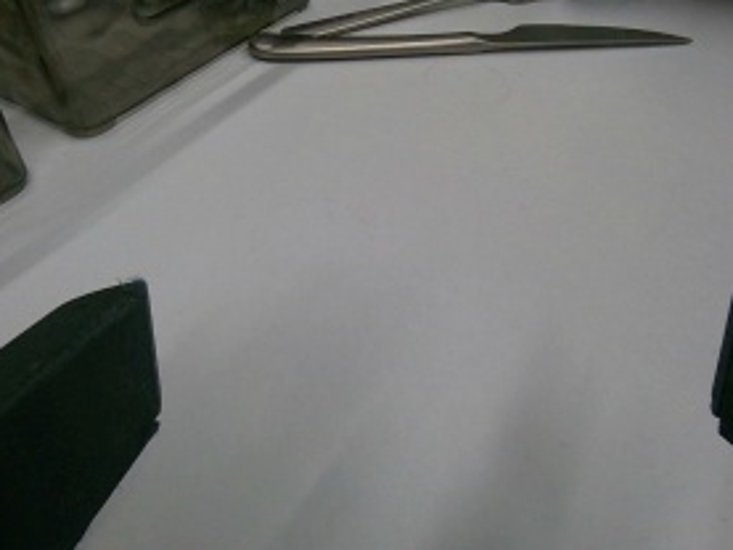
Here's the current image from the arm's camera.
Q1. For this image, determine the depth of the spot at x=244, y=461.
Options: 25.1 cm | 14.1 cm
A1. 14.1 cm

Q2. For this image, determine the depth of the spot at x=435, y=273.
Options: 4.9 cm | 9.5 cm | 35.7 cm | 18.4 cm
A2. 18.4 cm

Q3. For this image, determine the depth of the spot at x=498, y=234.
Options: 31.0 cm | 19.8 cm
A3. 19.8 cm

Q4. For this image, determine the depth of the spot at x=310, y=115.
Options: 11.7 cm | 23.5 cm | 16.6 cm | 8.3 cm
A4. 23.5 cm

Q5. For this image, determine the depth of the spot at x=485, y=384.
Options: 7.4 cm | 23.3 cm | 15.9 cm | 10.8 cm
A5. 15.9 cm

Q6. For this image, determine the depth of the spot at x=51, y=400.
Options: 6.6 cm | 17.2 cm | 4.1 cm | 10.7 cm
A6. 6.6 cm

